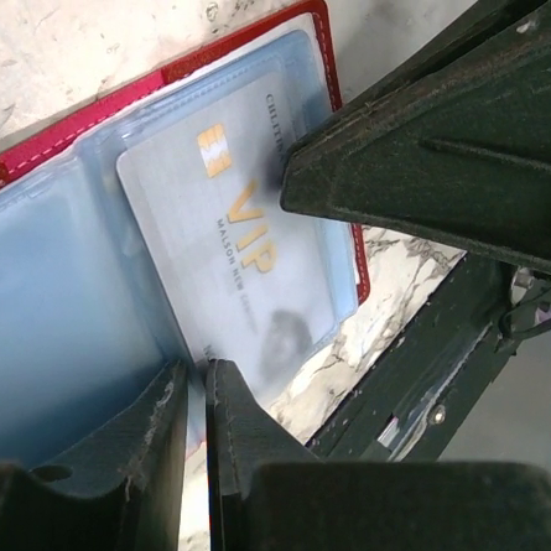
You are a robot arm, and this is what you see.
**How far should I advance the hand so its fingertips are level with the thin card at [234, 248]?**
0.025 m.

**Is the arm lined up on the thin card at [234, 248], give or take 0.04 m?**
Yes.

